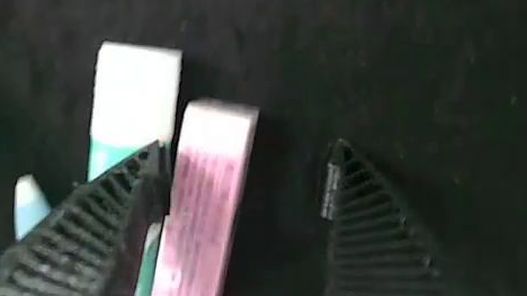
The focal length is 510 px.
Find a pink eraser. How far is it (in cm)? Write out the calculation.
Position in the image: (202, 247)
Opposite edges: (164, 222), (232, 235)
Size in pixels = sqrt((232 - 164)^2 + (235 - 222)^2) = 69 px
Physical size: about 1.7 cm
Distance from the camera = focal length * physical size / size in pixels = 510 * 1.7 / 69 = 12.6 cm
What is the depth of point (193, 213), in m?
0.126
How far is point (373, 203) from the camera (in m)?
0.105
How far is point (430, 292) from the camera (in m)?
0.084
